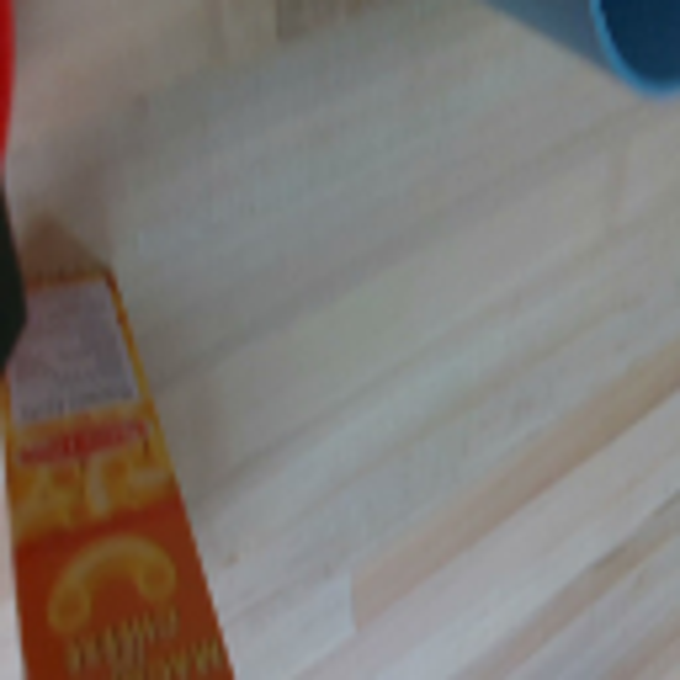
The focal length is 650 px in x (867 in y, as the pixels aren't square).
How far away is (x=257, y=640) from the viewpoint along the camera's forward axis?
0.30 m

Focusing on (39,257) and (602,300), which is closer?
(39,257)

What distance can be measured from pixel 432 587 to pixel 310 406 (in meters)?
0.14

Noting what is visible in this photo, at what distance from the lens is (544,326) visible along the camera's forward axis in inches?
12.83

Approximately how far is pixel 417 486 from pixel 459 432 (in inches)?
1.13

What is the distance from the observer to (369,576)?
0.33 metres

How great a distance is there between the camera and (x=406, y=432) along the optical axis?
11.98 inches

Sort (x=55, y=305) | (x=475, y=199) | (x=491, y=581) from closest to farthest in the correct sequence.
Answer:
(x=55, y=305), (x=475, y=199), (x=491, y=581)

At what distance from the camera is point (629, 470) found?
41.7cm

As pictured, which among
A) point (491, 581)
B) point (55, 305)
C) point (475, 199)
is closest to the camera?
point (55, 305)

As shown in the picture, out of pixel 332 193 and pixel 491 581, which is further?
pixel 491 581

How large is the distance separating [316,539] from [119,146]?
16.2 centimetres

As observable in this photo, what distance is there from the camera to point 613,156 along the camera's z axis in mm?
306

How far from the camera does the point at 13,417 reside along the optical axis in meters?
0.16

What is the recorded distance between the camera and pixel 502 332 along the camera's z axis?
0.31 metres

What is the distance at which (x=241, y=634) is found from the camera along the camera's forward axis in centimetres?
29.9

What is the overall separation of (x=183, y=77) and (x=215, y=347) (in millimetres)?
73

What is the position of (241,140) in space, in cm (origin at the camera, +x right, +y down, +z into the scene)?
(-3.2, -4.8, 21.5)

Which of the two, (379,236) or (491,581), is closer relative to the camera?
(379,236)

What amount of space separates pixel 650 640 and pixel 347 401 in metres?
0.39

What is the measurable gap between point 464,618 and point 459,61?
0.25 m

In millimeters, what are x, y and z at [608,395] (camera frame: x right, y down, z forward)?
(152, 25, 375)

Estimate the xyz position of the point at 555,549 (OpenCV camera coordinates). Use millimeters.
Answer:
(132, 98, 408)
